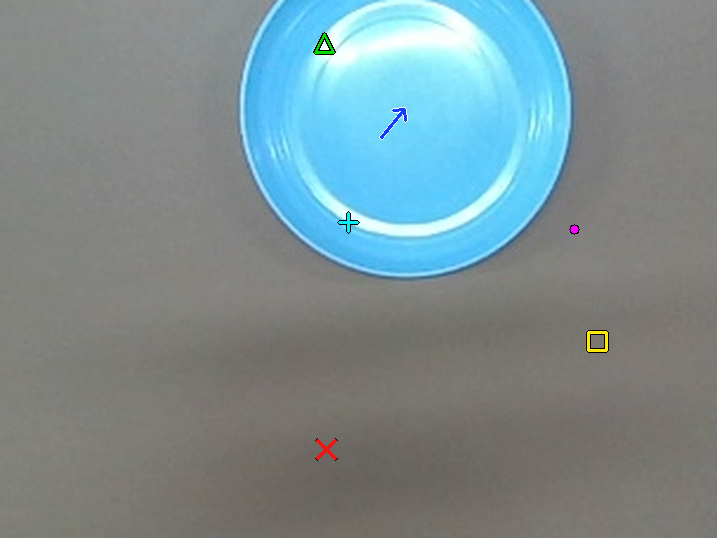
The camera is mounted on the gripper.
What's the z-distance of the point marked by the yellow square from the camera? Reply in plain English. Maybe 59.3 cm.
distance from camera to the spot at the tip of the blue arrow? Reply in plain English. About 57.0 cm.
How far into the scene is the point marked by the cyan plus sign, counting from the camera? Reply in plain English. The point marked by the cyan plus sign sits about 57.8 cm away.
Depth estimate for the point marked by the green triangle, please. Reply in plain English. Looks like 56.5 cm.
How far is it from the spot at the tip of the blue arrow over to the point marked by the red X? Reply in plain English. Approximately 23.0 cm.
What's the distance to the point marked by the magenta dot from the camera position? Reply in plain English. Its depth is about 58.2 cm.
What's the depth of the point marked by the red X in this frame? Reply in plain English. The point marked by the red X sits about 61.6 cm away.
